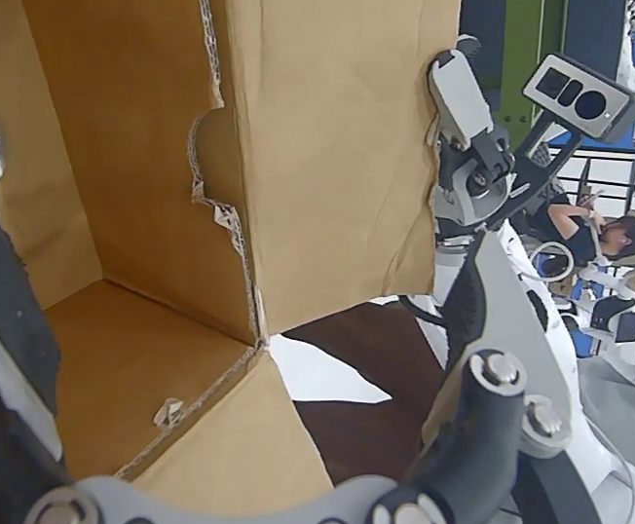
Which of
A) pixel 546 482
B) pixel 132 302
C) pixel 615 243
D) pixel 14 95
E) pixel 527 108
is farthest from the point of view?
pixel 615 243

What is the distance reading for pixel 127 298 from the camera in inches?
11.36

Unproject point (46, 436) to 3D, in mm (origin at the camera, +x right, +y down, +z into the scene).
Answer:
(-50, 33, 82)

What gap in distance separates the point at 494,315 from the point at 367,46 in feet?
0.556

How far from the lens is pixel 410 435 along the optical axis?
83.0 centimetres

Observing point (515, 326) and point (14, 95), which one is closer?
point (515, 326)

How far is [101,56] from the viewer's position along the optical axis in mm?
215

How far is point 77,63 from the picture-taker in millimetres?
225

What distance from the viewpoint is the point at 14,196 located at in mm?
245

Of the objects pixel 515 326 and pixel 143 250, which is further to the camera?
pixel 143 250

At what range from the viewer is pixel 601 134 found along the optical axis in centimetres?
31.6

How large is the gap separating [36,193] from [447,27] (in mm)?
255

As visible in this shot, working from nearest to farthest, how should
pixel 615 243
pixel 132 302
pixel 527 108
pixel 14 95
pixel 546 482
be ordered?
pixel 546 482
pixel 14 95
pixel 132 302
pixel 527 108
pixel 615 243

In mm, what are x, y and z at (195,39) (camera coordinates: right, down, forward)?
(-51, -94, 183)

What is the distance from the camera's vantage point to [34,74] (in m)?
0.239

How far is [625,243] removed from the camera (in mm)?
2873

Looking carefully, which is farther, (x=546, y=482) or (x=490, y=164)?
(x=490, y=164)

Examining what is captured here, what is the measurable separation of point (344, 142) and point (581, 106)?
0.183 metres

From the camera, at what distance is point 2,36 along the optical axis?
219mm

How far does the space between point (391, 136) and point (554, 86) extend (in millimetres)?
150

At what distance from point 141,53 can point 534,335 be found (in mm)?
194

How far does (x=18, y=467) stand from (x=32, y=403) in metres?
0.019

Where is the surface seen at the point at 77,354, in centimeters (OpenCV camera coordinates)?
(-13.2, 5.2, 24.6)
